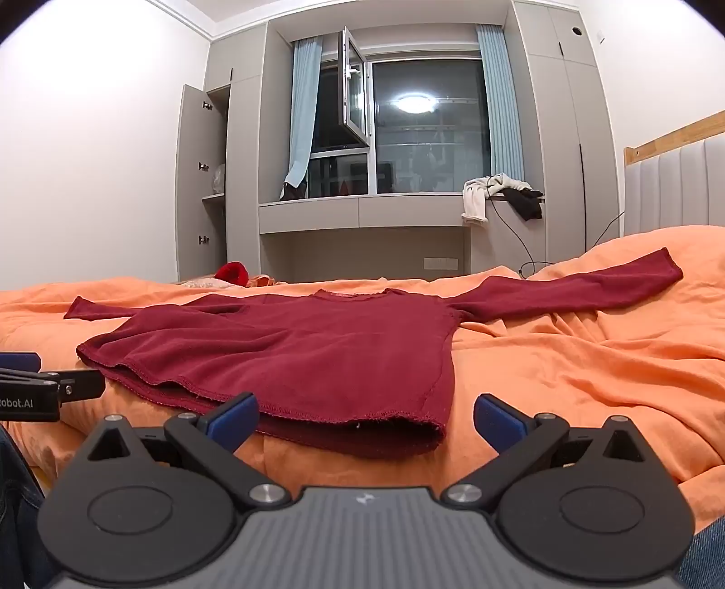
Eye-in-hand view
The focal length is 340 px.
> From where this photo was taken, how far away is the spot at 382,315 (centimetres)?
49.4 centimetres
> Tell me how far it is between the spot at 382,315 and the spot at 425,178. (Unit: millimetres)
2499 millimetres
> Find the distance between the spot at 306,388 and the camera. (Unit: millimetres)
242 millimetres
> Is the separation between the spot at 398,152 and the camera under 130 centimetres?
no
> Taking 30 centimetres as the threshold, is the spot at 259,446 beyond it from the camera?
no
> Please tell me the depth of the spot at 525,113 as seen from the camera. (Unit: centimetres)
183.5 centimetres
